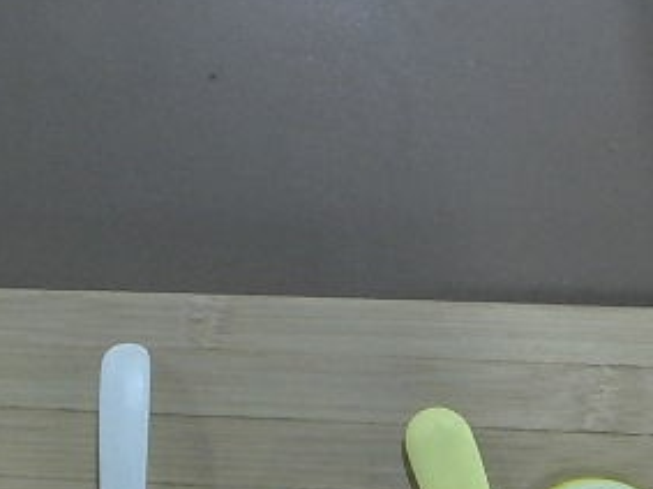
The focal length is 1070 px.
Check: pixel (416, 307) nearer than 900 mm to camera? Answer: Yes.
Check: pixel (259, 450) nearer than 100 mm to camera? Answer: No.
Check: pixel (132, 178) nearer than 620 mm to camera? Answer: Yes.
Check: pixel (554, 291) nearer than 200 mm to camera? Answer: No.
